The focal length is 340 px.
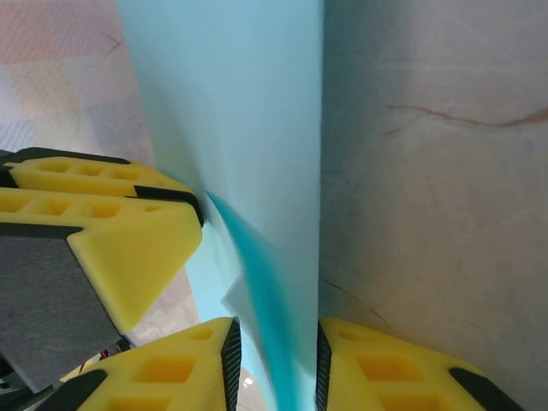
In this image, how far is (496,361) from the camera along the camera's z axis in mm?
67

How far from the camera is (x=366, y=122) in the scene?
65mm

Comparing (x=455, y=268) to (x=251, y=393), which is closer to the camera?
(x=455, y=268)

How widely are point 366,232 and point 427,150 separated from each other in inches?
0.95

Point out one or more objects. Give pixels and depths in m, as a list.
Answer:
- paper (248, 103): 0.079 m

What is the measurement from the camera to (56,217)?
0.294 ft

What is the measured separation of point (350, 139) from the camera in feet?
0.228

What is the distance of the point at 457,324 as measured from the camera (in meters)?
0.070

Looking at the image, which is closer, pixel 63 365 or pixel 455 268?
pixel 455 268

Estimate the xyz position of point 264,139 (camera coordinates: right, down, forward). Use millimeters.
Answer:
(-1, -16, 79)

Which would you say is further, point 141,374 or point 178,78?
point 178,78

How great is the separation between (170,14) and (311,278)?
0.078 metres

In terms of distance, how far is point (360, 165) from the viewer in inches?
2.77

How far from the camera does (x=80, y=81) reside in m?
0.156

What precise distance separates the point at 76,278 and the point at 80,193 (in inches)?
1.13

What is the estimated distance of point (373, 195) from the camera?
0.071 meters

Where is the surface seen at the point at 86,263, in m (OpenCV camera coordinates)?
(-0.047, 0.015, 0.086)

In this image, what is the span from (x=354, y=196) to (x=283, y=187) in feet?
0.053
